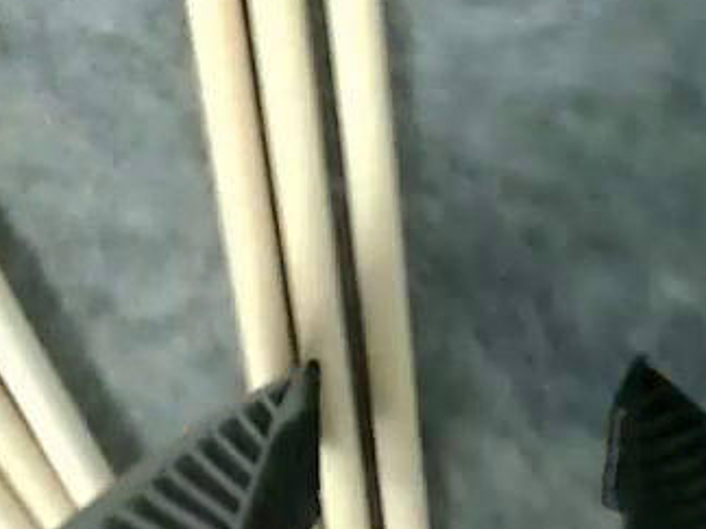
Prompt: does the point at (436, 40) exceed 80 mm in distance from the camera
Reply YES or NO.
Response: YES.

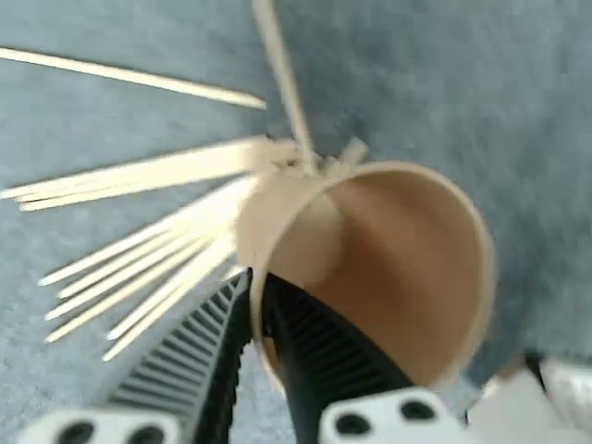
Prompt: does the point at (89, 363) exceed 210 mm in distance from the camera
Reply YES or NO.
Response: YES.

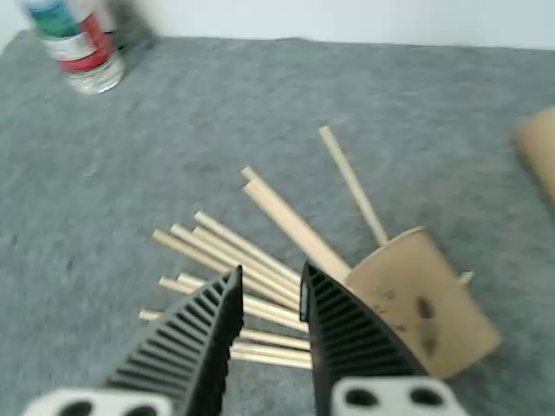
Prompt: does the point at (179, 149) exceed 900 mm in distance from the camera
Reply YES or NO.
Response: NO.

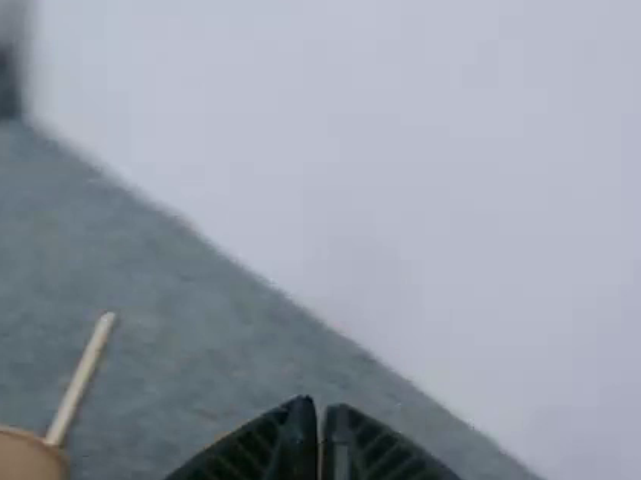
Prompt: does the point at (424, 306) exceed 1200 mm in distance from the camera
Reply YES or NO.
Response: NO.

